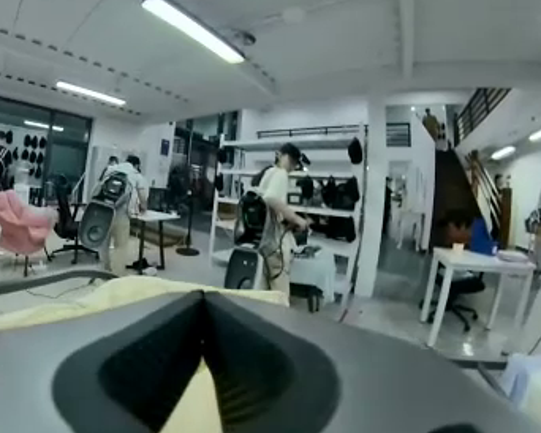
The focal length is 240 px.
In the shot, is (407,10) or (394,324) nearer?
(407,10)

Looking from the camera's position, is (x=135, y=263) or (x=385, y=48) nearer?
(x=385, y=48)

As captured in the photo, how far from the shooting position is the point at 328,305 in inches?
105.10

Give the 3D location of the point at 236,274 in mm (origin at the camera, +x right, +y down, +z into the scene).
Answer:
(-244, 438, 1785)

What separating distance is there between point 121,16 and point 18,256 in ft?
10.629

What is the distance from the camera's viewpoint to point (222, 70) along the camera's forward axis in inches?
118.15

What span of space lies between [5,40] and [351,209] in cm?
486.7

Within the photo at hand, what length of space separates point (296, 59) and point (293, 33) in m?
0.547

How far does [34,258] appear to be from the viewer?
199.3cm

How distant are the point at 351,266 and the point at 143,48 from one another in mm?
3675

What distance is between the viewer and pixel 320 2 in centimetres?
164.7

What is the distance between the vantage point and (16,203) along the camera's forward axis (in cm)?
186.9

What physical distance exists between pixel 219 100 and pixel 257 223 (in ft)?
10.463

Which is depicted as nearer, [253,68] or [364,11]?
[364,11]

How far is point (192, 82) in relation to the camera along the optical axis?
339.4cm

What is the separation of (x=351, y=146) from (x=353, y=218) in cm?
77.4

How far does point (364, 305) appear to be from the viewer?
8.952ft

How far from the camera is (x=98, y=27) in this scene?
1.684m

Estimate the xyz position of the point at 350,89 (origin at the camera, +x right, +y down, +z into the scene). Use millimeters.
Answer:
(1168, -1686, 3007)

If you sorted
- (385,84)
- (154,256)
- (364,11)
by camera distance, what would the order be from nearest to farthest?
(364,11) → (385,84) → (154,256)

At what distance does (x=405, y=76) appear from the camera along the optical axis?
2.602 m

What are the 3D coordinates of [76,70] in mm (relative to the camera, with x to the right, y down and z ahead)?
(-2829, -2154, 2340)

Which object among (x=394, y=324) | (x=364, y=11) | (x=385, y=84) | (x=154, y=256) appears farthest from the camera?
(x=154, y=256)
